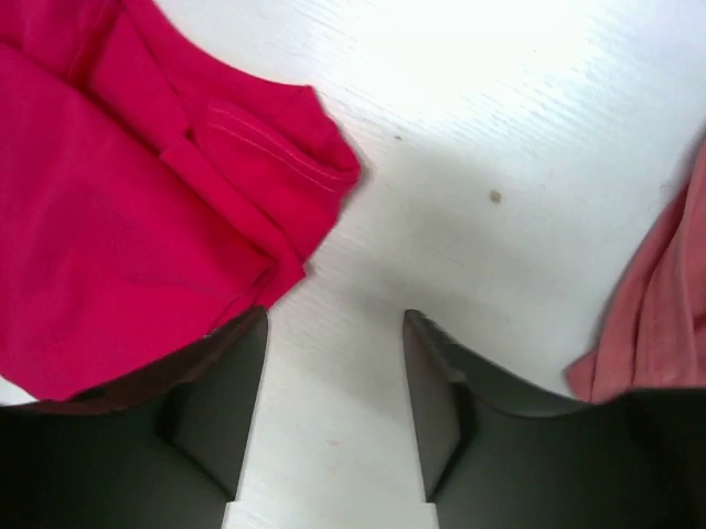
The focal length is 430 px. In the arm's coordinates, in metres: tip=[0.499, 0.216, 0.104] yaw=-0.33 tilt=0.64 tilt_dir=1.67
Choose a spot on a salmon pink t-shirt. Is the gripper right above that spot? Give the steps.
Salmon pink t-shirt: at (656, 320)
Where the gripper would land: (391, 253)
Error right in the picture ≈ 0.123 m
Error up in the picture ≈ -0.017 m
Picture right, in the arm's axes = (cos(yaw), sin(yaw)) = (cos(-0.33), sin(-0.33)) = (0.946, -0.324)
Picture up, in the arm's axes = (-sin(yaw), cos(yaw)) = (0.324, 0.946)
Move = error right × picture right + error up × picture up = 0.123 × (0.946, -0.324) + (-0.017) × (0.324, 0.946) = (0.111, -0.056) m
New position = tip + move = (0.499, 0.216) + (0.111, -0.056) = (0.610, 0.160) m
Length of the move = √(0.111² + (-0.056)²) = 0.124 m
Lined up (within 0.02 m)? 0.124 ≥ 0.02, so no
